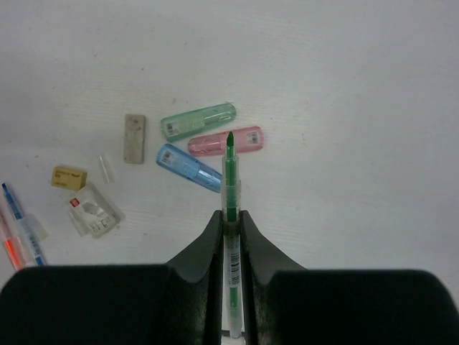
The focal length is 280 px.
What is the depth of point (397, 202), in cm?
33.9
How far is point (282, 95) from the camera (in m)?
0.33
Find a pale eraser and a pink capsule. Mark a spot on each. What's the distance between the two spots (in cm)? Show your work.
Pale eraser: at (134, 122), depth ≈ 31.2 cm
Pink capsule: at (249, 138), depth ≈ 31.4 cm
Offset across the image ≈ 12.8 cm
Depth offset = 31.4 - 31.2 = 0.2 cm
Total distance = √(offset across the image² + depth offset²) = √(12.8² + 0.2²) = 12.8 cm
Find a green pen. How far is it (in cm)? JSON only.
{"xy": [230, 181], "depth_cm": 13.1}
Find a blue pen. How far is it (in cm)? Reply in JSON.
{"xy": [27, 233], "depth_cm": 32.4}
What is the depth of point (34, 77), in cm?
31.4
